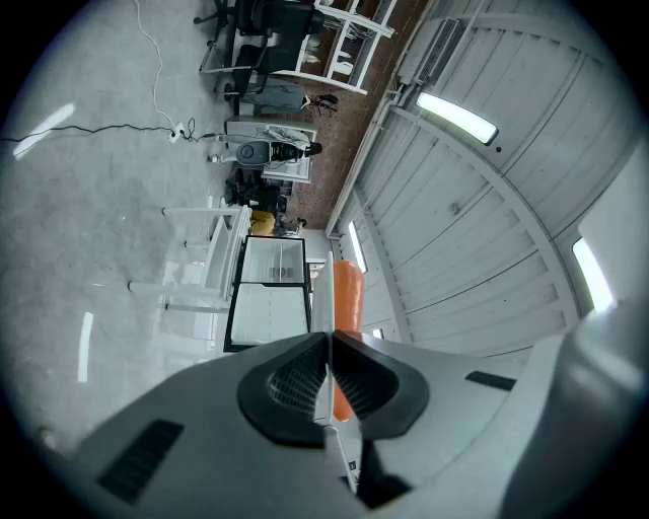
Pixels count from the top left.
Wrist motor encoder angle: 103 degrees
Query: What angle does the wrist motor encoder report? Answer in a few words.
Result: 103 degrees.
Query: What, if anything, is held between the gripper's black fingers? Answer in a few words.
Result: Nothing that can be clearly seen.
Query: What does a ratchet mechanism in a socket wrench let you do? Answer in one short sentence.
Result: It lets you keep turning a fastener in one direction without removing the wrench between strokes.
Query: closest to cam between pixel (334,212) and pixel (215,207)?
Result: pixel (215,207)
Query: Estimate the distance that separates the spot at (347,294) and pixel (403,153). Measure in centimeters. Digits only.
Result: 307
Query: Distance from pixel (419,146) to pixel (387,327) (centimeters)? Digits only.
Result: 310
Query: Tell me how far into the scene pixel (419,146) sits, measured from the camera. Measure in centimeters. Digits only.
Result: 184
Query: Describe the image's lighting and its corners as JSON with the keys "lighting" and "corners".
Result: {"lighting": "bright artificial lights", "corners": "dark"}
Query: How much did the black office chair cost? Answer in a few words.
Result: Can't tell from the photo.
